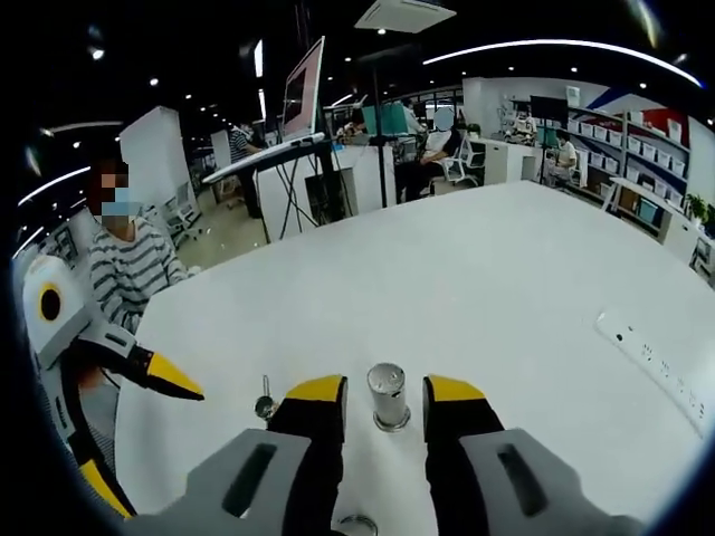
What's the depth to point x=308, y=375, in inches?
7.3 in
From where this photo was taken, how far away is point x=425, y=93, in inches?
160.8 in
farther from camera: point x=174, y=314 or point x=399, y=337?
Point x=174, y=314
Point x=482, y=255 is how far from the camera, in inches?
12.3 in
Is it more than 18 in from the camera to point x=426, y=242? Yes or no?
No
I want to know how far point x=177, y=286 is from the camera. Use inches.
12.8 in
